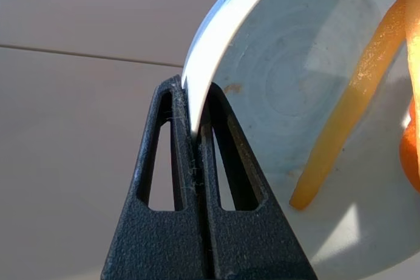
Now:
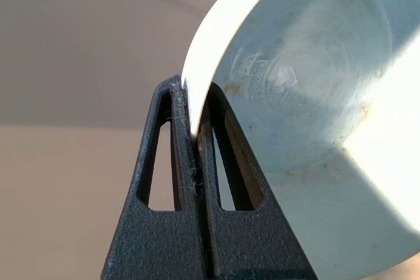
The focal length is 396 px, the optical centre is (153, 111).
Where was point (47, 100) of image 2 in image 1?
[87, 241]
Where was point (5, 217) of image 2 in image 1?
out of view
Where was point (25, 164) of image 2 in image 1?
out of view
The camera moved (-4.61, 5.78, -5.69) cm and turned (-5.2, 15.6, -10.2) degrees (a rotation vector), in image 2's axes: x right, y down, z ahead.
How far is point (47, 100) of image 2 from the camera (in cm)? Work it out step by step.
Match in image 1: (87, 241)
Lens distortion: small
Corrected for the turn = (87, 241) rotated by (5.2, -15.6, 10.2) degrees = (-50, 188)
Parallax in x = -50 - 47 = -97 px
Pixels from centre = -50 - 153 = -203 px
Depth = (focal length * move right - pixels from centre * move ahead) / parallax = (396 * (-4.61) - (-203) * (-5.69)) / (-97) = (-1825.56 - 1155.07) / (-97) = -2980.63 / (-97) = 30.7 cm
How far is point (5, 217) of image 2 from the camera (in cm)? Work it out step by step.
Match in image 1: out of view, so can't triangulate
Depth by eye ≈ 24.2 cm
